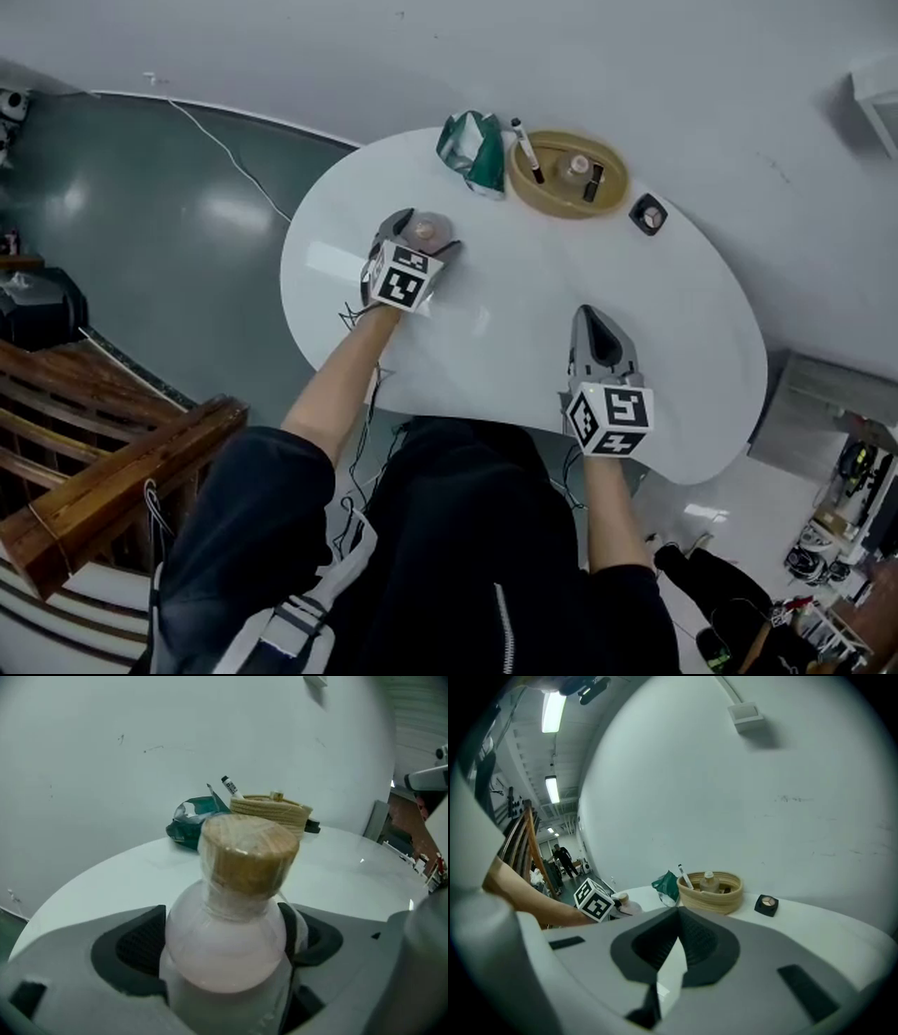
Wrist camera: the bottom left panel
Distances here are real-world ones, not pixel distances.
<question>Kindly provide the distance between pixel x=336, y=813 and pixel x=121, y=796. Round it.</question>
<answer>83cm</answer>
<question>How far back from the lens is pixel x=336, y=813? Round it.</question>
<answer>46cm</answer>
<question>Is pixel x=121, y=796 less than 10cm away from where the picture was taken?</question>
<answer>No</answer>
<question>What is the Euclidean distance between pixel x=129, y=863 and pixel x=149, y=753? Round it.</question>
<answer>24cm</answer>
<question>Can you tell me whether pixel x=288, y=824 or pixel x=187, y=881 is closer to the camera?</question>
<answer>Pixel x=187, y=881</answer>
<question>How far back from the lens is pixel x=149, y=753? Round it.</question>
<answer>19cm</answer>
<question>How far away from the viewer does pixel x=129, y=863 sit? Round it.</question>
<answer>16cm</answer>
